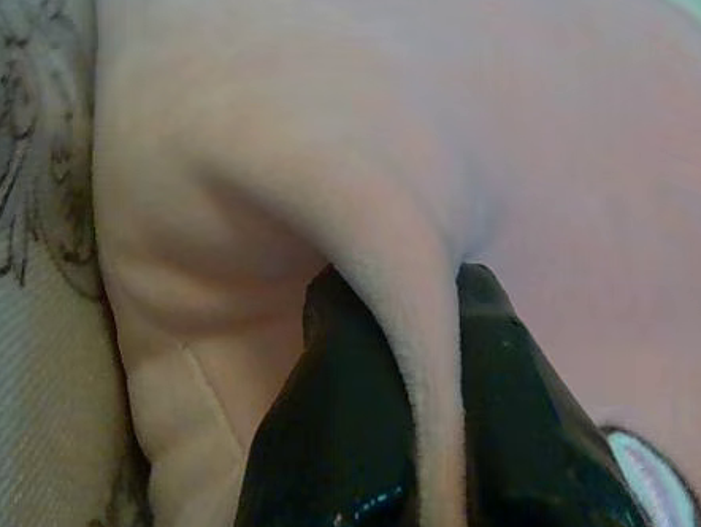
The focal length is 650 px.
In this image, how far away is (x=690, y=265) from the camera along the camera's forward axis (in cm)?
14.3

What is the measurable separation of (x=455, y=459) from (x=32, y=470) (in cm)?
8.8

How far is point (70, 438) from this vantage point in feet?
0.410

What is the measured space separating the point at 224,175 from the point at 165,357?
50mm

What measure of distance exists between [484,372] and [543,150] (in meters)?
0.077

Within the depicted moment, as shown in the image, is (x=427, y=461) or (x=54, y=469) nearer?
(x=427, y=461)

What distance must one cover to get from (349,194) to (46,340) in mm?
79

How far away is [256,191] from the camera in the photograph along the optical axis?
8.9 centimetres

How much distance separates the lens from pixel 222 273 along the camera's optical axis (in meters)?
0.111

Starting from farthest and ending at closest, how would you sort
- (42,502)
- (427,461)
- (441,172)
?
1. (42,502)
2. (441,172)
3. (427,461)

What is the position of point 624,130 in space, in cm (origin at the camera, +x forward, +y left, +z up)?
(14.6, -6.3, 3.0)

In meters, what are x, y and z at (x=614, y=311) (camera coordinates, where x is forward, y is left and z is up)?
(0.130, -0.053, -0.010)

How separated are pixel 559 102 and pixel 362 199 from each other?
83mm

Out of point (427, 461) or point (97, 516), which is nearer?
point (427, 461)

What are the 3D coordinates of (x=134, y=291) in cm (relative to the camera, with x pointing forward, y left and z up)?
(12.7, 4.2, -0.5)

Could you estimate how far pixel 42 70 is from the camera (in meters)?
0.139

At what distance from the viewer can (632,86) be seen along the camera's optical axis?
0.153 metres

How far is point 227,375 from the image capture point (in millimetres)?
122

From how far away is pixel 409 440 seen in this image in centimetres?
6.1

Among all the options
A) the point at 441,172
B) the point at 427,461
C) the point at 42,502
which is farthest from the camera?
the point at 42,502

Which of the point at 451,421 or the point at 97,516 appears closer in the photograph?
the point at 451,421

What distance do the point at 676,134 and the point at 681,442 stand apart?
0.074 m

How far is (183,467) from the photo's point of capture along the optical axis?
12.7cm
